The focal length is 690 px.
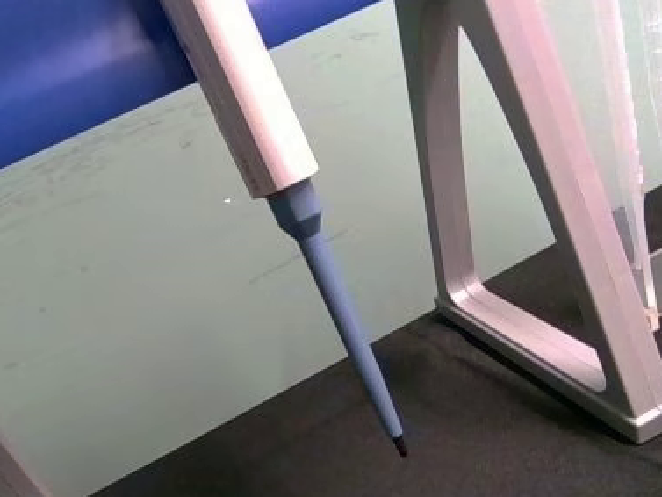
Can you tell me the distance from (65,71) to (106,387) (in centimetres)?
51.3

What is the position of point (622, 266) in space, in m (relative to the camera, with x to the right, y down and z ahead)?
(0.121, 0.008, 0.303)

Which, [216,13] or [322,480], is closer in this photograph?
[216,13]

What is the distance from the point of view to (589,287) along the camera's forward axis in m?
0.300

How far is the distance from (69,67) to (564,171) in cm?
19.5

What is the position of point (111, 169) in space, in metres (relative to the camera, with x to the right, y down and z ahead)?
(-0.208, -0.075, 0.644)

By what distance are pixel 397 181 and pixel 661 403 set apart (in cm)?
49.6

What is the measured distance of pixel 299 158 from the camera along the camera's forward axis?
0.236 metres

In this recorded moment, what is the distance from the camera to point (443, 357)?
1.346 ft

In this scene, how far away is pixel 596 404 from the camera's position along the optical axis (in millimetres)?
334

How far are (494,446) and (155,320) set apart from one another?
444 mm

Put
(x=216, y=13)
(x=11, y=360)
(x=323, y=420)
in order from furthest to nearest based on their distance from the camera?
(x=11, y=360) > (x=323, y=420) > (x=216, y=13)

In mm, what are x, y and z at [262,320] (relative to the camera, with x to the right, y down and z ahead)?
(-76, 79, 754)

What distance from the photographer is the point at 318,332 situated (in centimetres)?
79.3

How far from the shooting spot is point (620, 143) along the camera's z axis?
35.7 cm

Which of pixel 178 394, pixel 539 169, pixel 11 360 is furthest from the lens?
pixel 178 394

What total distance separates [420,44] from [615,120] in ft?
0.336

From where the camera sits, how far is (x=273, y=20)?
0.843 feet

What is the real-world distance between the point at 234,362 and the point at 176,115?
0.894 feet

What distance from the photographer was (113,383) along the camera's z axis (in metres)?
0.691

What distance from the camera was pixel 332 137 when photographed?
73.9cm

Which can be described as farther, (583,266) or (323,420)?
(323,420)

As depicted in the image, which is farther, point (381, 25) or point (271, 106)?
point (381, 25)
